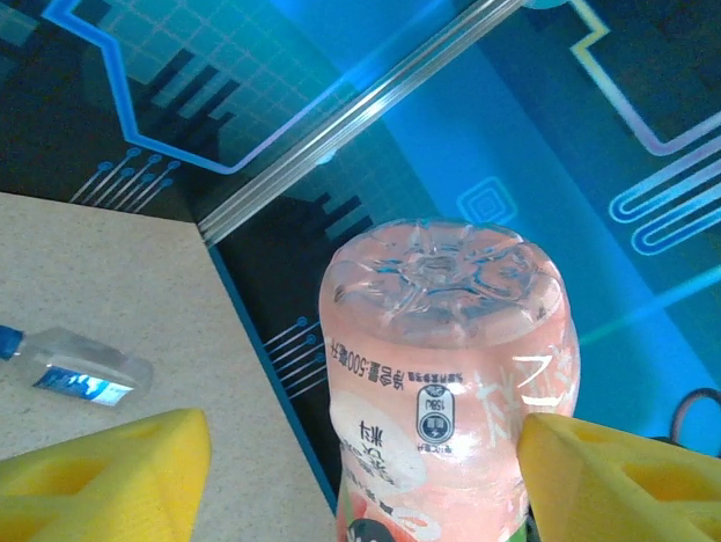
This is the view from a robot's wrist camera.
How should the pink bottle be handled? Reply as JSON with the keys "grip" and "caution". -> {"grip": "hold it around the sides with gentle, even pressure", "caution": "avoid squeezing hard, as the plastic could dent"}
The point at [6, 326] — depth? -> around 48 centimetres
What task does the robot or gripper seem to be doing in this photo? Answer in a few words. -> Gripping a drink bottle
What's the z-distance of the point at [635, 168] from the camera? -> around 62 centimetres
Along the viewing direction, how far away is the point at [595, 287]? -> around 64 centimetres
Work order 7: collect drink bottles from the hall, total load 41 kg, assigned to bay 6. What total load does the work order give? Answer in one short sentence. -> The total load is 41 kg.
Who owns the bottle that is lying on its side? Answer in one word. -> Unknown
closest to cam between the blue-labelled bottle near [70, 365] and the point at [300, 82]? -> the blue-labelled bottle near [70, 365]
